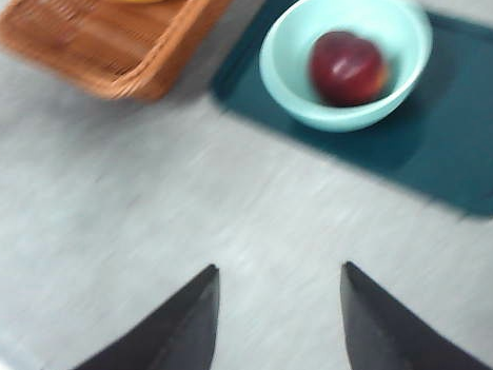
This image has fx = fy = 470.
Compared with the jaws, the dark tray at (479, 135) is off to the right.
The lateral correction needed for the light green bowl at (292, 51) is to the right.
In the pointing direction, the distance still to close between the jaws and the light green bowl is two hundred ninety-five millimetres.
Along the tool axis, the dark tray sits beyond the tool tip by two hundred thirty-eight millimetres.
